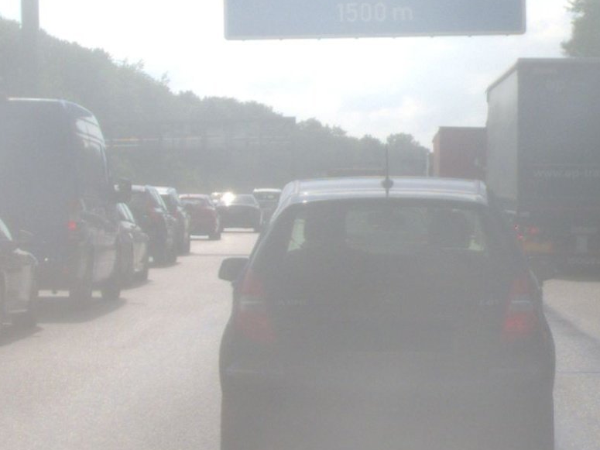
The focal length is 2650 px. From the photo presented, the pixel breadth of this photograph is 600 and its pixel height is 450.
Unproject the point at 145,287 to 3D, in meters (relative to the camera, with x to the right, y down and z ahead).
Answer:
(-2.18, 0.88, 37.60)

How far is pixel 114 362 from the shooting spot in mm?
23581

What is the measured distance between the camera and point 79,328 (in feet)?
94.5

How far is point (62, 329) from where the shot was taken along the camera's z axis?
28803 mm

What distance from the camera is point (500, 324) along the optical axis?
1328 centimetres

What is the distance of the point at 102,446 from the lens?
15761 mm

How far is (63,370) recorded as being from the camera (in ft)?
73.7

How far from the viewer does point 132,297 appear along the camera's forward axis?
32748mm

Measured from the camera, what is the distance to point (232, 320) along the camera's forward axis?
13336mm

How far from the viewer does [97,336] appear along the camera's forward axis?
90.1 feet

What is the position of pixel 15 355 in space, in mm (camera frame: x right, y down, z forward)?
(-2727, 1243, 25576)
